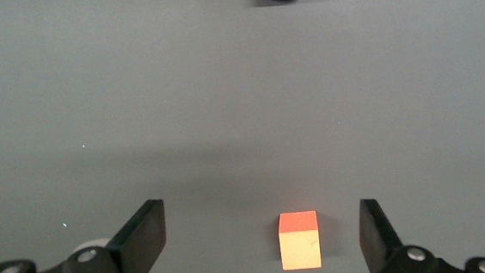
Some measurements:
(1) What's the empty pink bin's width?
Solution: I can't spot any empty pink bin.
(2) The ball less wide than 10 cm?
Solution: I don't see any ball in this image.
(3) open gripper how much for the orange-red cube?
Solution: I'd put it at 6.2 cm.
